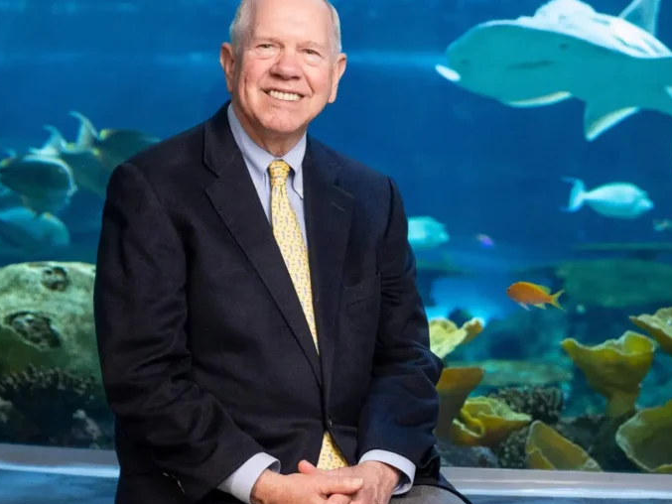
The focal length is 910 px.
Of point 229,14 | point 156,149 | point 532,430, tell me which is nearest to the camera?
point 156,149

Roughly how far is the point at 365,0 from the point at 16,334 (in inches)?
84.6

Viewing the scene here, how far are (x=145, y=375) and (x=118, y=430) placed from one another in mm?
201

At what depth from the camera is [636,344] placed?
3.82 m

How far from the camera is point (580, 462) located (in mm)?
3712

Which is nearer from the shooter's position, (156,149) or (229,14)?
(156,149)

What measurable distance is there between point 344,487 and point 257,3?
86 cm

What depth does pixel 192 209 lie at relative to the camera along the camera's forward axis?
1.62 metres

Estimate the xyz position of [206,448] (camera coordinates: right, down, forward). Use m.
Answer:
(-0.21, 0.32, 1.50)

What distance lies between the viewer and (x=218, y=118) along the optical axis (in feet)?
5.74

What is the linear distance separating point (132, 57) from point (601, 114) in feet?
7.28

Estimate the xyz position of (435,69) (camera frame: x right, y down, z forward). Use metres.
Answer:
(0.46, -0.84, 4.17)

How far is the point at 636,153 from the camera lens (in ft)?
13.1

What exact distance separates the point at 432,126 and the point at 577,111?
0.65 m

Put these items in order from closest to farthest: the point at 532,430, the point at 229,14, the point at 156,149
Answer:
the point at 156,149
the point at 532,430
the point at 229,14

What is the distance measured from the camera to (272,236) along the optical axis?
5.35 ft

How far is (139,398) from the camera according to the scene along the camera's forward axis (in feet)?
5.00

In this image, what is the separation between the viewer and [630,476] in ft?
11.2

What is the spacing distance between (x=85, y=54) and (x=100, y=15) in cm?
20

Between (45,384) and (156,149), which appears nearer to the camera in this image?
(156,149)

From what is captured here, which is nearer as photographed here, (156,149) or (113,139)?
(156,149)

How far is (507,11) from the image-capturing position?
13.1 feet

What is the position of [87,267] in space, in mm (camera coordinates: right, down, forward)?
(-1114, 69, 4149)
